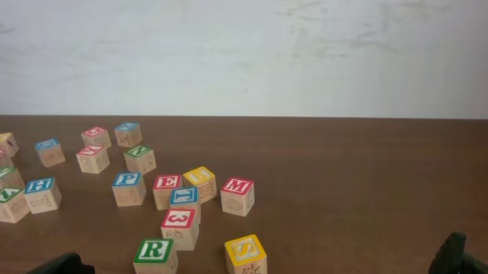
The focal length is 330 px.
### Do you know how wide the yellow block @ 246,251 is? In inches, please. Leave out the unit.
1.1

